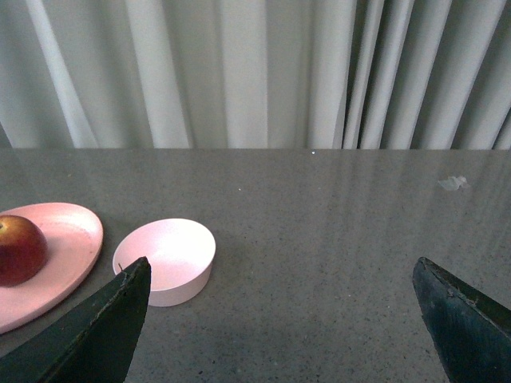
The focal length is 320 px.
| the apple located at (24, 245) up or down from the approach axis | down |
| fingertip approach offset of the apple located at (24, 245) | 22.0 cm |
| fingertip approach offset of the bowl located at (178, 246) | 26.5 cm |
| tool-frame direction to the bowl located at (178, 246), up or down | down |
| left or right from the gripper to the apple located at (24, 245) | left |
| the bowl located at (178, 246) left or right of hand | left |
